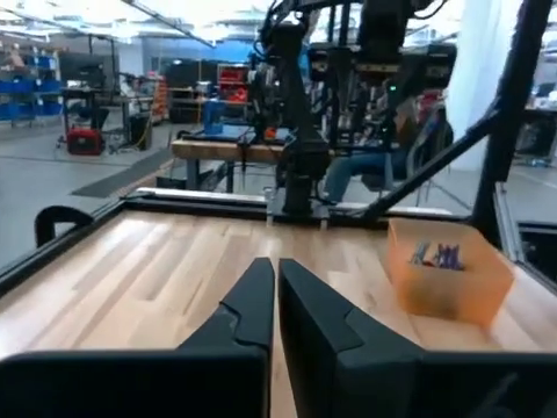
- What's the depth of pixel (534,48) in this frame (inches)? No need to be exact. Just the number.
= 27
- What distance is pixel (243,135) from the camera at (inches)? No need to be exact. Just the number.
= 76
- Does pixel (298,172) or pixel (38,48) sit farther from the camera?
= pixel (38,48)
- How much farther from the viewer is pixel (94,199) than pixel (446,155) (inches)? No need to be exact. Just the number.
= 109
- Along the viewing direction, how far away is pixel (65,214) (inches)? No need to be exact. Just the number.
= 26
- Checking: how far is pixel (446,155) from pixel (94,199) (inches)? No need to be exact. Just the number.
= 138
